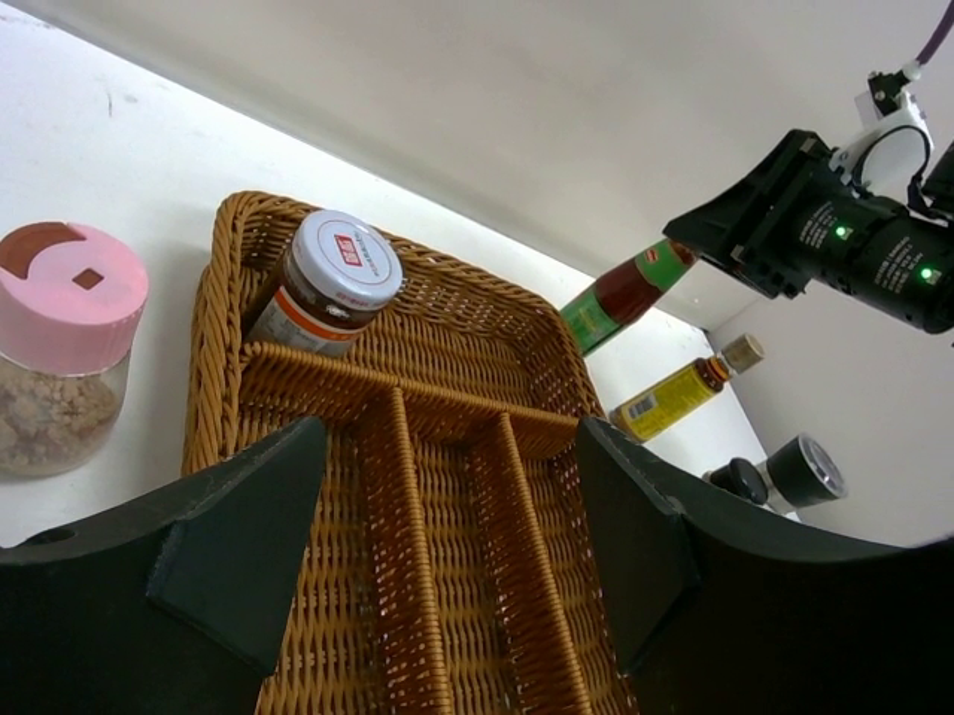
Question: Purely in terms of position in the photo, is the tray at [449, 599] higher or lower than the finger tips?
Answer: lower

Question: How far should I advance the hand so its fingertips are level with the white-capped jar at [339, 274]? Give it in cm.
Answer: 14 centimetres

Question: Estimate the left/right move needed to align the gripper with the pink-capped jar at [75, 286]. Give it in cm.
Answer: 13 centimetres left

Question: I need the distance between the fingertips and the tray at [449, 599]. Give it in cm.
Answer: 23 centimetres

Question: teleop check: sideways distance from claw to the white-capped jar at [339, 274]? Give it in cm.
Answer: 6 centimetres left

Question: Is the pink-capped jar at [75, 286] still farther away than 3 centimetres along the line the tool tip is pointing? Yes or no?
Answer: yes

